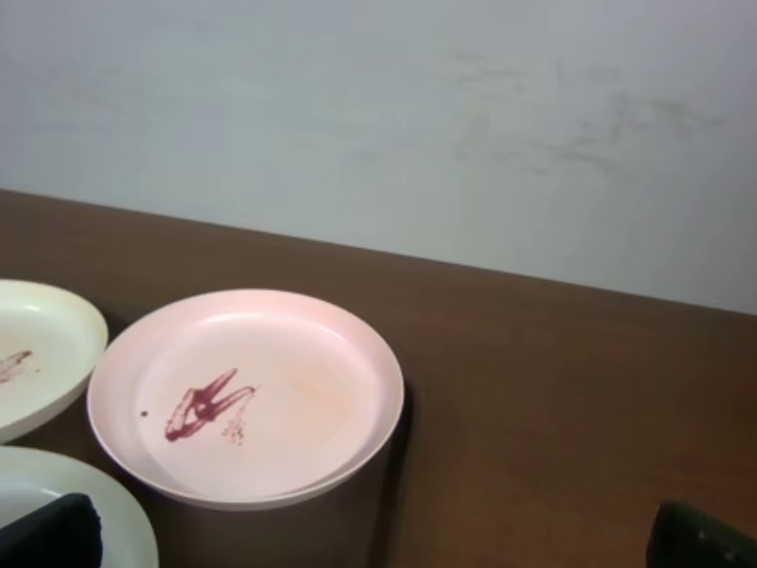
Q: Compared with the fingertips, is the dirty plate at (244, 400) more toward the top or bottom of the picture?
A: The dirty plate at (244, 400) is closer to the top edge than the fingertips.
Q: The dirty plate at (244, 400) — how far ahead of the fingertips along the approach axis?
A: Approximately 24 centimeters.
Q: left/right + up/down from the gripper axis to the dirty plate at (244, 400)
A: Move the gripper 8 centimeters left and 13 centimeters down.
